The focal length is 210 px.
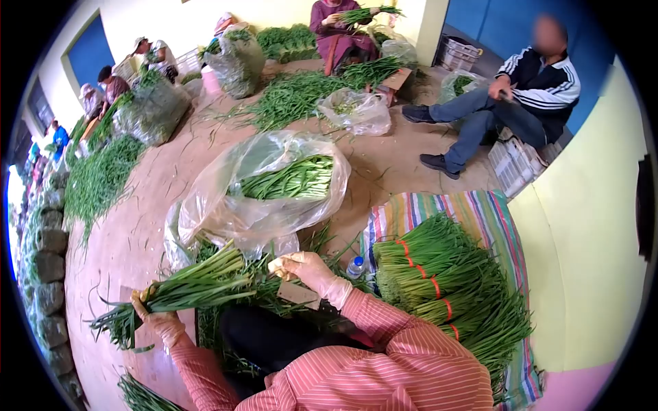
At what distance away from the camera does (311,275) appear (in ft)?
1.249

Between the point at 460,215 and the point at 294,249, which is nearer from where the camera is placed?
the point at 294,249

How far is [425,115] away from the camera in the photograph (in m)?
1.060

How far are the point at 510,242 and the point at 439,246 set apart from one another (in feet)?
2.150

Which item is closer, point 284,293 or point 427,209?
point 284,293

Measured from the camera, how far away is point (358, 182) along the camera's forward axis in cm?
112.2

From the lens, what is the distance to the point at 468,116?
85.3 cm

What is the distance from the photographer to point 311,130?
1.354 meters

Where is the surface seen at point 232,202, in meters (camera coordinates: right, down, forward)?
(-0.408, -0.024, 0.799)

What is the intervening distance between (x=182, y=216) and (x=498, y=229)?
5.183 feet

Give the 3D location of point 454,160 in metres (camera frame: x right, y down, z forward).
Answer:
(0.716, -0.283, 1.059)

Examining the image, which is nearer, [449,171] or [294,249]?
[294,249]

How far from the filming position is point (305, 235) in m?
0.934

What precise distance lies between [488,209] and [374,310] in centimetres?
115.2

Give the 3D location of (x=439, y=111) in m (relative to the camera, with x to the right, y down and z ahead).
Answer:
(0.632, -0.568, 1.019)

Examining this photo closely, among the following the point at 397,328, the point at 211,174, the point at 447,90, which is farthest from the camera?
the point at 447,90

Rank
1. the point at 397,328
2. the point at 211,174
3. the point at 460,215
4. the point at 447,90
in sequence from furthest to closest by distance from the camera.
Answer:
the point at 447,90
the point at 460,215
the point at 211,174
the point at 397,328

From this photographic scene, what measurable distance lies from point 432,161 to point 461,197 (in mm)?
276

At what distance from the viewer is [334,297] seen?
374mm

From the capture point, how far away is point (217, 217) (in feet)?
2.331

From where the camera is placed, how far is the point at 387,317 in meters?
0.346

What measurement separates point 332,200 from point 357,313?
44.5 cm

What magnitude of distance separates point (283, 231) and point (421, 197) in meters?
0.732
